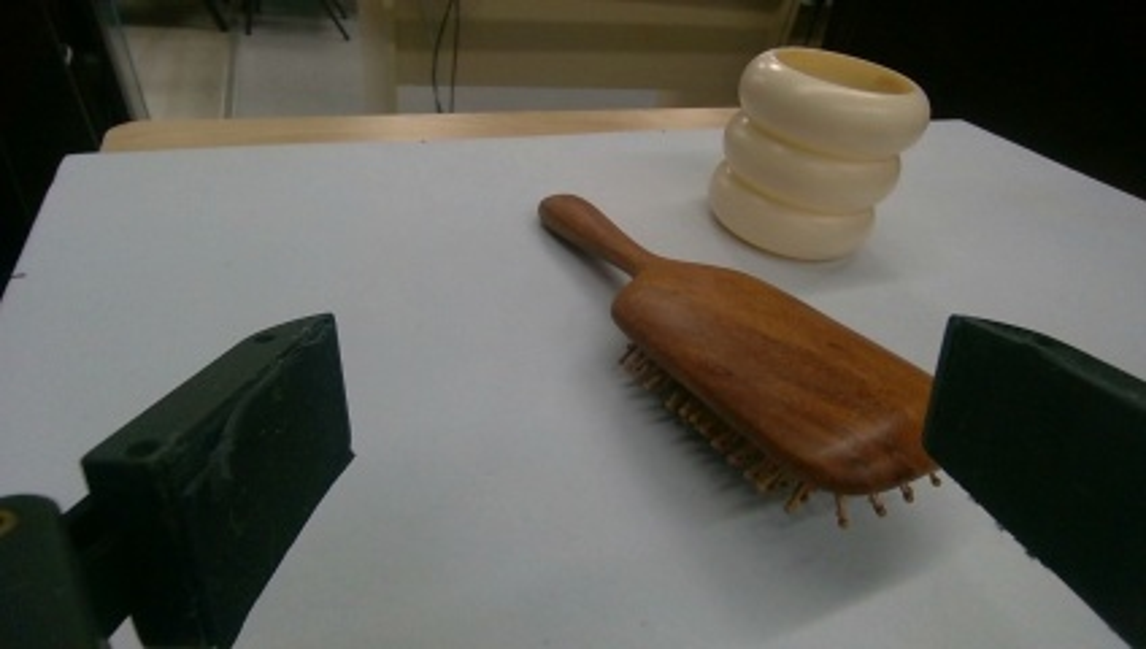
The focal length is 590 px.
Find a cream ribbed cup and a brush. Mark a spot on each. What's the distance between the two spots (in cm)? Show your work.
Cream ribbed cup: at (833, 114), depth: about 29.8 cm
Brush: at (801, 398), depth: about 18.3 cm
Offset across the image: about 14.4 cm
Depth offset = 29.8 - 18.3 = 11.5 cm
Straight-line distance = sqrt(offset across the image^2 + depth offset^2) = sqrt(14.4^2 + 11.5^2) = 18.4 cm
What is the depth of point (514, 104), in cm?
161.9
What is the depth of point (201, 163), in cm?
34.5
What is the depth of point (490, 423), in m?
0.225
